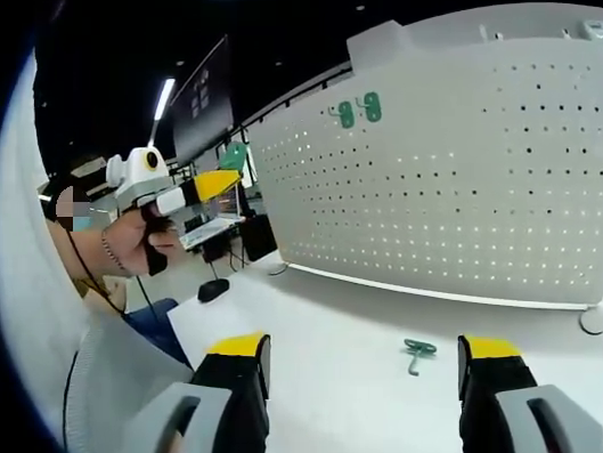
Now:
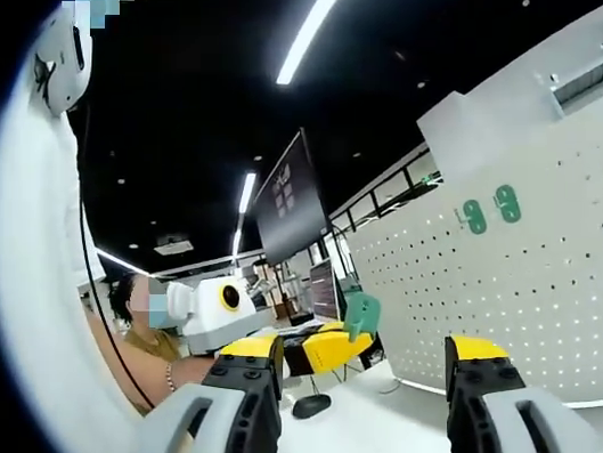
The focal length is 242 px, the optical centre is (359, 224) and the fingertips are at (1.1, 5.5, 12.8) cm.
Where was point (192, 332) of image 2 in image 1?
[122, 190]
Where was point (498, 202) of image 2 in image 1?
[363, 103]
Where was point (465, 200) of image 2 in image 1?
[342, 101]
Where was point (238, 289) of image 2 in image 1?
[157, 154]
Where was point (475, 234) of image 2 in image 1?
[345, 128]
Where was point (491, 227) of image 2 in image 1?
[358, 123]
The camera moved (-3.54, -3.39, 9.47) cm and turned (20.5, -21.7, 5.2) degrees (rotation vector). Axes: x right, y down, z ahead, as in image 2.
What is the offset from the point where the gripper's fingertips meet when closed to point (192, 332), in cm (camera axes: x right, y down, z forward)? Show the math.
In image 1: (122, 190)
Lens distortion: too large to triangulate
Estimated depth ≈ 16.6 cm
Right of the camera ≈ -15.4 cm
Down from the camera ≈ 9.9 cm
Offset = (right, down, depth) - fingertips = (-15.4, 9.9, 16.6) - (1.1, 5.5, 12.8) = (-16.5, 4.4, 3.8) cm
Would closing now pinch that exact spot? no
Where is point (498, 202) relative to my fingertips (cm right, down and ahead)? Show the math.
In image 1: (363, 103)
Lens distortion: too large to triangulate
Estimated depth ≈ 25.4 cm
Right of the camera ≈ 16.6 cm
Down from the camera ≈ -2.7 cm
Offset = (right, down, depth) - fingertips = (16.6, -2.7, 25.4) - (1.1, 5.5, 12.8) = (15.5, -8.2, 12.6) cm
Would closing now pinch that exact spot? no
